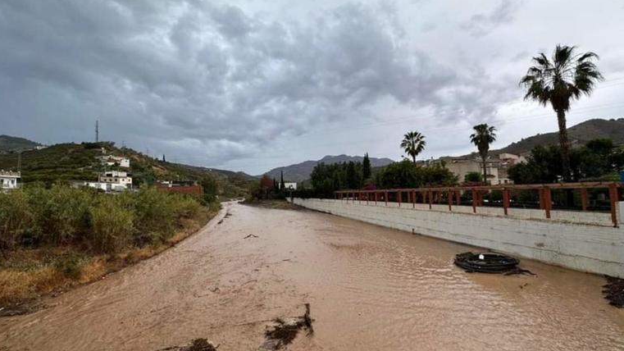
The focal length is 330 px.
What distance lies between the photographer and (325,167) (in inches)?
2734

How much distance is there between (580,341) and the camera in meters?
4.84

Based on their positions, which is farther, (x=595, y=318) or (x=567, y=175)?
(x=567, y=175)

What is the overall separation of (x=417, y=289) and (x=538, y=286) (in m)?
2.76

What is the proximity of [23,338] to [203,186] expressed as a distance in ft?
247

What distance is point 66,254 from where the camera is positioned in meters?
9.87

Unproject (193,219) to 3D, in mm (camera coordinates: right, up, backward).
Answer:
(-9745, -3643, -27207)

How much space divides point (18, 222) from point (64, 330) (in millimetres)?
5093

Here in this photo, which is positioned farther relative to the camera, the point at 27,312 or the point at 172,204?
the point at 172,204

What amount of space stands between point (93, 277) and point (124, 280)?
0.81 meters

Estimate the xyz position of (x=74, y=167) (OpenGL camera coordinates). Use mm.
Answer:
(-46906, 1506, -65304)

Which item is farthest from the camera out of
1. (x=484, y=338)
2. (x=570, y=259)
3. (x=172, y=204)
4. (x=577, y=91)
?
(x=172, y=204)

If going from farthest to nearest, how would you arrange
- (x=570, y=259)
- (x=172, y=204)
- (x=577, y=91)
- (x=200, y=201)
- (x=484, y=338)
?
(x=200, y=201) → (x=172, y=204) → (x=577, y=91) → (x=570, y=259) → (x=484, y=338)

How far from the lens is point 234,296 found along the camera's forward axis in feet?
25.3

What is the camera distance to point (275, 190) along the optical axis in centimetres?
7962

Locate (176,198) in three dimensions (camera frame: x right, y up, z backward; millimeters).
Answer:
(-10097, -1760, -24609)

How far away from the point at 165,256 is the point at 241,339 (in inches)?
377

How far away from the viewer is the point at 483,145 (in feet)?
117

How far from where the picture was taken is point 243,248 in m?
15.3

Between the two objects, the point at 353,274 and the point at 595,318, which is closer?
the point at 595,318

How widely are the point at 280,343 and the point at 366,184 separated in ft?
124

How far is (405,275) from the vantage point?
933cm

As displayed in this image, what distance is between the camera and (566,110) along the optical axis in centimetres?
1654
